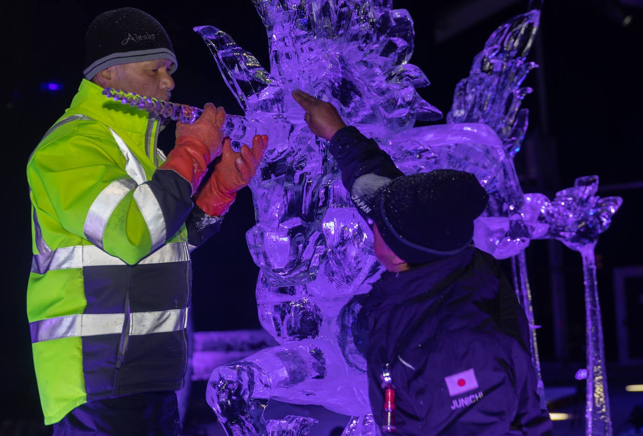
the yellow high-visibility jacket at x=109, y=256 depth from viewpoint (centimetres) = 220.8
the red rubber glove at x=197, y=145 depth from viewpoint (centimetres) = 223.6
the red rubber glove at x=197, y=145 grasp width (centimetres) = 10.7
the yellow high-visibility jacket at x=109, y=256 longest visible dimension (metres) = 0.691
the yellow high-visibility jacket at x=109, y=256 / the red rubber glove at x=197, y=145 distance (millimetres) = 323
